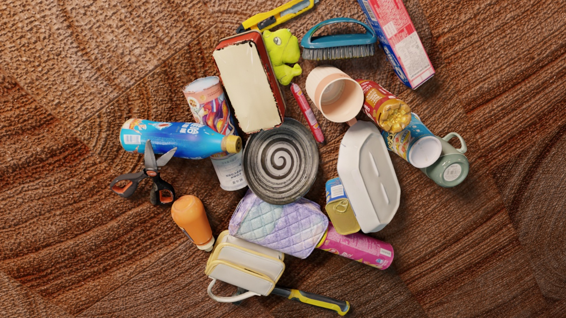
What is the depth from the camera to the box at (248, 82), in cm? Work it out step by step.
Edge pixels: (234, 34), (268, 129)
Actual size across the view ≈ 17.9 cm
Size in pixels = √((268 - 234)² + (129 - 34)²) = 101 px
Focal length ≈ 410 px
Depth = focal length × actual size / size in pixels = 410 × 17.9 / 101 = 72.7 cm
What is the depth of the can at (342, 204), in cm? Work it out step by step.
Edge pixels: (328, 180), (350, 234)
Actual size across the view ≈ 12.8 cm
Size in pixels = √((350 - 328)² + (234 - 180)²) = 58 px
Depth = focal length × actual size / size in pixels = 410 × 12.8 / 58 = 90.5 cm
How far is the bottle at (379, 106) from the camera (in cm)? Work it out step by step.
Edge pixels: (355, 80), (411, 117)
Actual size across the view ≈ 12.4 cm
Size in pixels = √((411 - 355)² + (117 - 80)²) = 67 px
Depth = focal length × actual size / size in pixels = 410 × 12.4 / 67 = 75.9 cm
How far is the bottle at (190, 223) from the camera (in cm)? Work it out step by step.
Edge pixels: (187, 195), (207, 251)
Actual size across the view ≈ 12.7 cm
Size in pixels = √((207 - 187)² + (251 - 195)²) = 59 px
Depth = focal length × actual size / size in pixels = 410 × 12.7 / 59 = 88.3 cm
